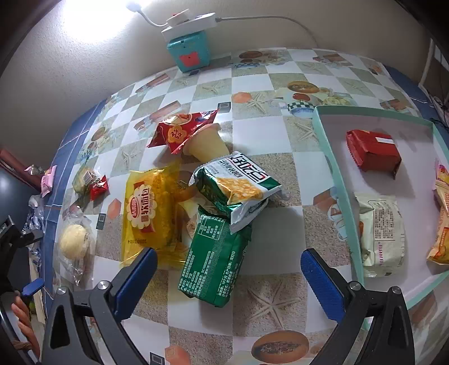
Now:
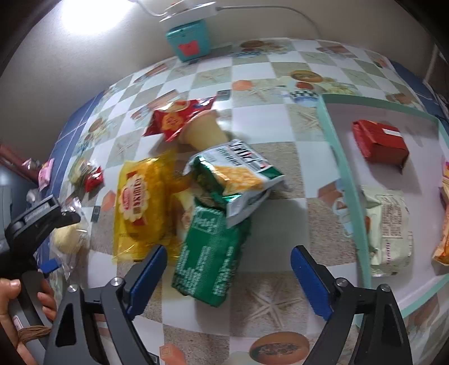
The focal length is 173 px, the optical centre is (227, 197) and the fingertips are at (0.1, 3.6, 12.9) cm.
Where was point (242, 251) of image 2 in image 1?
[243, 255]
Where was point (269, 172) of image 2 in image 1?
[268, 182]
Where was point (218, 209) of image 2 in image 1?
[221, 217]
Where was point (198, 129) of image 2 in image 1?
[201, 142]
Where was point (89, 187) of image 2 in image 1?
[93, 196]
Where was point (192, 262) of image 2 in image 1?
[198, 266]
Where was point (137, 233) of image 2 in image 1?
[144, 240]
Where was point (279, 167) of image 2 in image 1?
[277, 177]
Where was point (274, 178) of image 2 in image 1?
[273, 188]
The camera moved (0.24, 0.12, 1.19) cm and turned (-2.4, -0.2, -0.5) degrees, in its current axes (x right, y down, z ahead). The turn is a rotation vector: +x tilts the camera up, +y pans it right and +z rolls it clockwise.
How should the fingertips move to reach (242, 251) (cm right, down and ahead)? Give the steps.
Same point in image 1: (243, 255)
Lens distortion: small
With the camera's turn undone = (243, 255) rotated by (2.4, 0.2, 0.5) degrees = (243, 247)
Shift in y = 247 - 251 = -4 px, too small to triangulate
Depth by eye ≈ 14.0 cm
Right of the camera = (x - centre x) × depth / focal length = (242 - 227) × 14.0 / 173 = 1.2 cm
Down from the camera = (y - centre y) × depth / focal length = (251 - 197) × 14.0 / 173 = 4.4 cm
Offset = (right, down, depth) - fingertips = (1.2, 4.4, 14.0) - (0.1, 3.6, 12.9) = (1.1, 0.8, 1.1) cm
Between the fingers? maybe
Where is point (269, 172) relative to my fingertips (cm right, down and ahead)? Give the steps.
Same point in image 1: (268, 182)
Lens distortion: small
With the camera's turn undone = (268, 182) rotated by (2.4, 0.2, 0.5) degrees = (269, 175)
Shift in y = 175 - 172 = 3 px, too small to triangulate
Depth by eye ≈ 12.3 cm
Right of the camera ≈ 3.1 cm
Down from the camera ≈ -1.9 cm
Offset = (right, down, depth) - fingertips = (3.1, -1.9, 12.3) - (0.1, 3.6, 12.9) = (3.0, -5.5, -0.6) cm
Between the fingers? no
